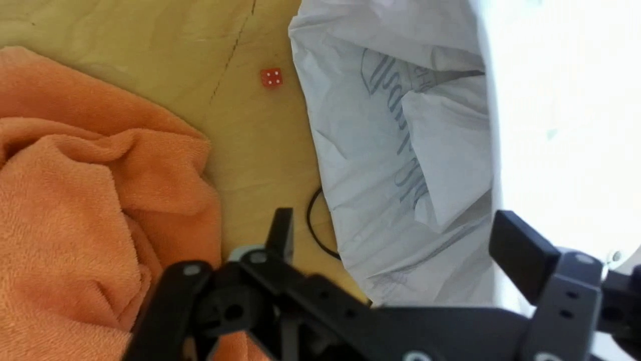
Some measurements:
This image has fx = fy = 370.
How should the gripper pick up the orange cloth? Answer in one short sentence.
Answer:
Pinch a raised fold of the cloth and lift it gently.
Can you tell me which is farther away, the surface at (340, 47) or the surface at (280, 271)?
Answer:
the surface at (340, 47)
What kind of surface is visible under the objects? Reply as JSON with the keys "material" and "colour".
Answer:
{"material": "wood or wood-like", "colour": "yellowish tan"}
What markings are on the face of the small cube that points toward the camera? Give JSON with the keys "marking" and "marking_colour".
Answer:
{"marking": "dots", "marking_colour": "white"}
